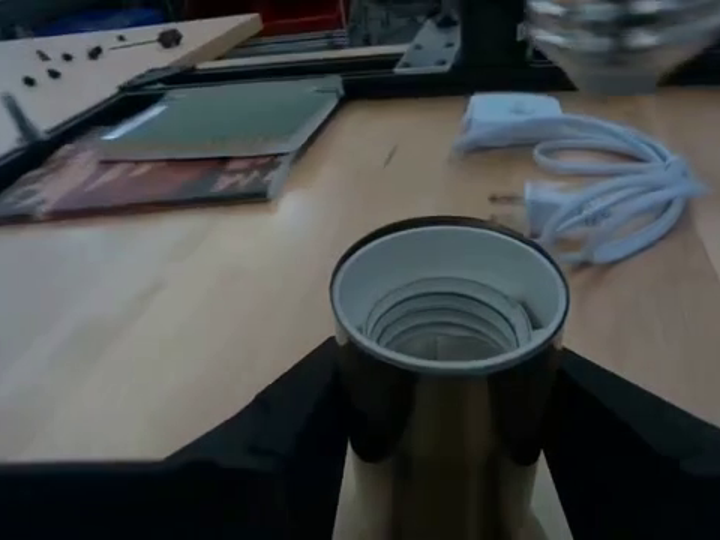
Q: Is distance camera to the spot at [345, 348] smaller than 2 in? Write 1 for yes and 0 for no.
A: 0
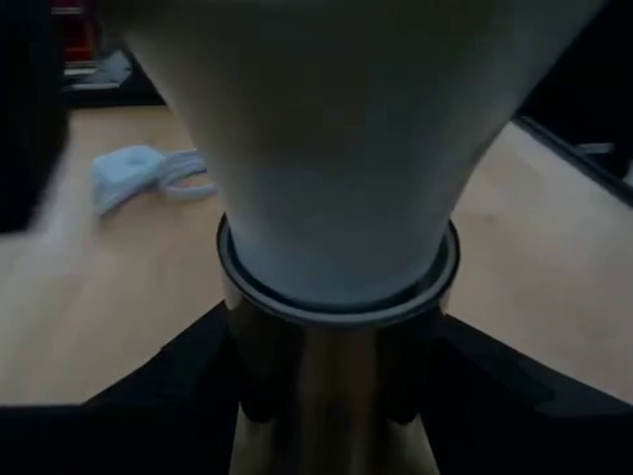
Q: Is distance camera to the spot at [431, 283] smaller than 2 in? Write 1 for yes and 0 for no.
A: 0
